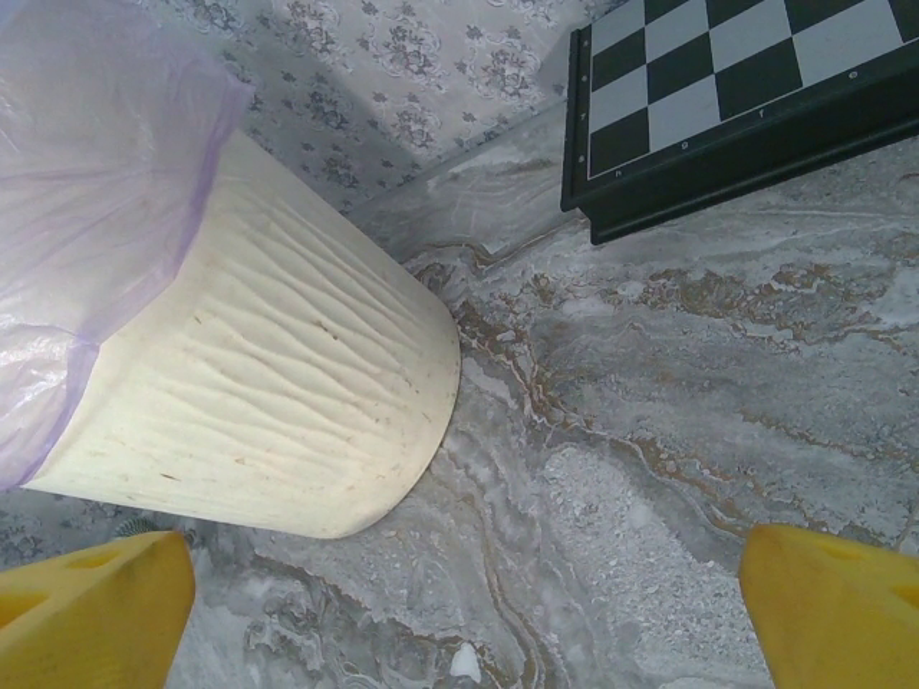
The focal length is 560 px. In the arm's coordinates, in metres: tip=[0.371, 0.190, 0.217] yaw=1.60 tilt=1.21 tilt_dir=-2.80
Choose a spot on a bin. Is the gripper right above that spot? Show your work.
Bin: at (244, 388)
Spot straight below the gripper: (798, 672)
Offset right in the picture ≈ -0.173 m
Offset up in the picture ≈ 0.128 m
Picture right, in the arm's axes = (cos(yaw), sin(yaw)) = (cos(1.60), sin(1.60)) = (-0.029, 1.000)
Picture up, in the arm's axes = (-sin(yaw), cos(yaw)) = (-1.000, -0.029)
Move = offset right * picture right + offset up * picture up = -0.173 * (-0.029, 1.000) + 0.128 * (-1.000, -0.029) = (-0.123, -0.177) m
Target = tip + move = (0.371, 0.190) + (-0.123, -0.177) = (0.248, 0.013) m
Distance to move = sqrt((-0.123)^2 + (-0.177)^2) = 0.216 m
Lined up (within 0.02 m)? 0.216 >= 0.02, so no
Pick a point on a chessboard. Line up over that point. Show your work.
Chessboard: at (747, 101)
Spot straight below the gripper: (798, 672)
Offset right in the picture ≈ 0.080 m (as if seen from straight overhead; perspective puts the point's pixel left of the landing spot)
Offset up in the picture ≈ 0.252 m
Picture right, in the arm's axes = (cos(yaw), sin(yaw)) = (cos(1.60), sin(1.60)) = (-0.029, 1.000)
Picture up, in the arm's axes = (-sin(yaw), cos(yaw)) = (-1.000, -0.029)
Move = offset right * picture right + offset up * picture up = 0.080 * (-0.029, 1.000) + 0.252 * (-1.000, -0.029) = (-0.254, 0.073) m
Target = tip + move = (0.371, 0.190) + (-0.254, 0.073) = (0.117, 0.263) m
Distance to move = sqrt((-0.254)^2 + 0.073^2) = 0.264 m
Lined up already (within 0.02 m)? 0.264 >= 0.02, so no
